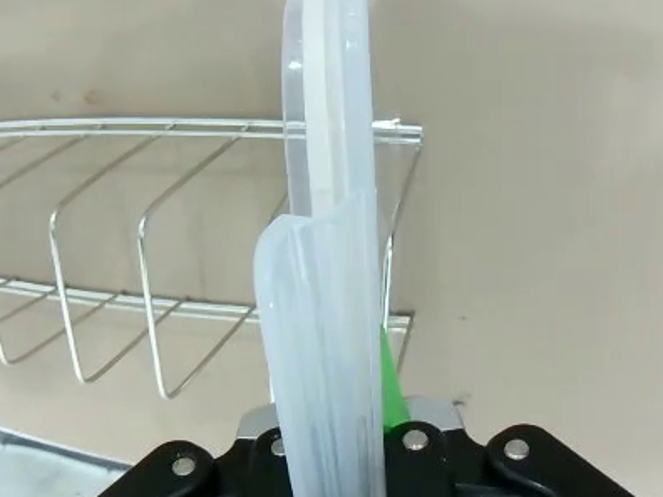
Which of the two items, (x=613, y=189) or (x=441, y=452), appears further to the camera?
(x=613, y=189)

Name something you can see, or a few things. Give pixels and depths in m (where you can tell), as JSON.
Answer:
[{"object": "rack", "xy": [107, 266], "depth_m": 0.305}, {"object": "lid", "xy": [330, 317]}]

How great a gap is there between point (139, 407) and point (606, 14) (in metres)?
0.312

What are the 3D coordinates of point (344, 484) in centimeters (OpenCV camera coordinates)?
(0.2, 3.6, 9.0)

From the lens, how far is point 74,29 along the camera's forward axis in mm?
259

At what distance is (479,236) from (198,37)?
149 mm

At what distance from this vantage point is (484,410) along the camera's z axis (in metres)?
0.289

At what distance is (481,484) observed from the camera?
0.324ft

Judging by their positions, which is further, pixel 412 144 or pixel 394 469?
pixel 412 144

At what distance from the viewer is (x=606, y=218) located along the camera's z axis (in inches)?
9.46

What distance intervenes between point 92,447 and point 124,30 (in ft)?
0.845

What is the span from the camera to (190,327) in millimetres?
306

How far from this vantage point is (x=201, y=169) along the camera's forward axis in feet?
0.893

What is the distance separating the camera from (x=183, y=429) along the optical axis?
1.099 ft

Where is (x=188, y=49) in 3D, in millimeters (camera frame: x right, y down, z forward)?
(-63, -87, 252)

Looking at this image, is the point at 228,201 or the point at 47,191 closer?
the point at 228,201

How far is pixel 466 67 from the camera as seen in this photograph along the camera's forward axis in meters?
0.231

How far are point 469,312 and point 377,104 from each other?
101 millimetres
